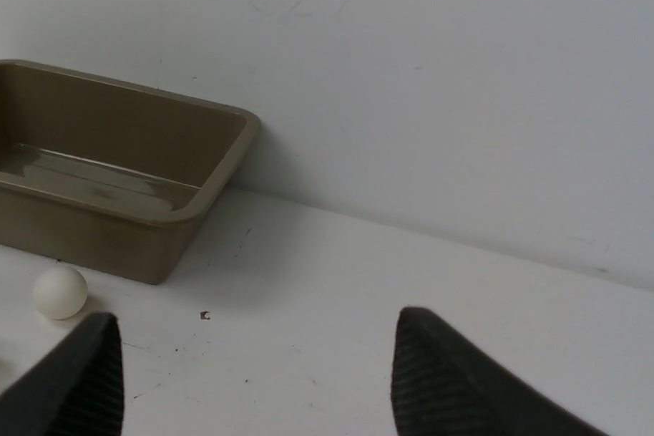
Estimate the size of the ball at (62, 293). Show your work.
Real size ≈ 4.0 cm
Edges: (33, 293), (87, 293)
Apparent size = 87 − 33 = 54 px
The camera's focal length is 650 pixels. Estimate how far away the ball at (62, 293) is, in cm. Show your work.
Distance = focal length × real size ÷ apparent size = 650 × 4.0 ÷ 54 = 48.1 cm
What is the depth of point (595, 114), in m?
0.580
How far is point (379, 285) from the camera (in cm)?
59.3
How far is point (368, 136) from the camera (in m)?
0.653
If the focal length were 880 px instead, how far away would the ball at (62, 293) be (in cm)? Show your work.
Distance = focal length × real size ÷ apparent size = 880 × 4.0 ÷ 54 = 65.2 cm
